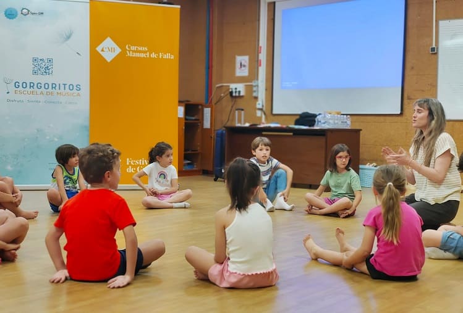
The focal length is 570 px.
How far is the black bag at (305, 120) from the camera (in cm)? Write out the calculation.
Edge pixels: (295, 120), (315, 122)
Physical span ≈ 30.6 cm
Apparent span = √((315 − 295)² + (122 − 120)²) = 20 px
Distance from the camera = focal length × physical span ÷ apparent span = 570 × 30.6 ÷ 20 = 872.1 cm
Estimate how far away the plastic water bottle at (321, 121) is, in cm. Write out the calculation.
Edge pixels: (320, 113), (320, 127)
Physical span ≈ 21.1 cm
Apparent span = 127 − 113 = 14 px
Distance from the camera = focal length × physical span ÷ apparent span = 570 × 21.1 ÷ 14 = 859.1 cm
